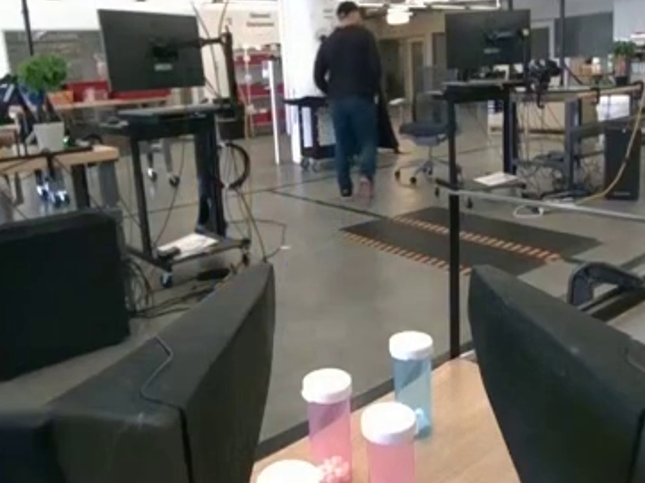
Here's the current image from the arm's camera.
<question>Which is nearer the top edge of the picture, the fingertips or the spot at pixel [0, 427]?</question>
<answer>The fingertips</answer>
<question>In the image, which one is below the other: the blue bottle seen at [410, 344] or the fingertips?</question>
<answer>The blue bottle seen at [410, 344]</answer>
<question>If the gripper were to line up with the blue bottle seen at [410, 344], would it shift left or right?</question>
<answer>Right</answer>
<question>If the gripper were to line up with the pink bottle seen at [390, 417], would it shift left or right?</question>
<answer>Right</answer>
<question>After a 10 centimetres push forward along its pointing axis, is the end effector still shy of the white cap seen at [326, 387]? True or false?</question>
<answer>True</answer>
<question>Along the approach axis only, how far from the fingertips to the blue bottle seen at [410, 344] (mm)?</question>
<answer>Approximately 202 millimetres</answer>
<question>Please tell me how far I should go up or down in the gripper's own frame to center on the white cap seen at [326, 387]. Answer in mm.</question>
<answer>155 millimetres down</answer>
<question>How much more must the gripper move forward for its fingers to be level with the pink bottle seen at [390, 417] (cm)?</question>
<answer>Approximately 13.4 centimetres</answer>
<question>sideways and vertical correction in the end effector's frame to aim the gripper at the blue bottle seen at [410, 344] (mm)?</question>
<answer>43 millimetres to the right, 154 millimetres down</answer>
